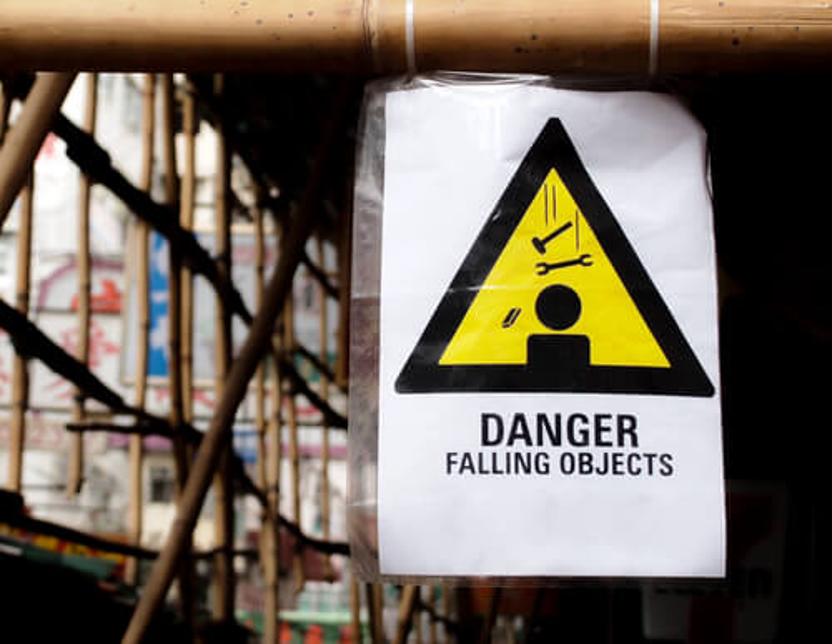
<question>Say how far the white paper sign at pixel (548, 336) is from the clear plastic sheet at pixel (368, 308).
(A) 2 cm
(B) 11 cm
(C) 6 cm
(D) 3 cm</question>
<answer>B</answer>
<question>Give an estimate of the distance between the spot at pixel (411, 386) and the spot at pixel (458, 27).
(A) 38 cm
(B) 22 cm
(C) 12 cm</question>
<answer>B</answer>
<question>Say whether the clear plastic sheet is located less than 30 cm from the camera that shot this.
(A) No
(B) Yes</question>
<answer>A</answer>
<question>Please tell me the depth of the white paper sign at pixel (548, 336) as seen from the camera.
(A) 74 cm
(B) 151 cm
(C) 37 cm
(D) 307 cm</question>
<answer>A</answer>
<question>So how far away from us is the spot at pixel (458, 27) in this picture?
(A) 73 cm
(B) 38 cm
(C) 20 cm
(D) 10 cm</question>
<answer>A</answer>
<question>What depth does the camera see the spot at pixel (355, 62) at?
(A) 51 cm
(B) 153 cm
(C) 74 cm
(D) 106 cm</question>
<answer>C</answer>
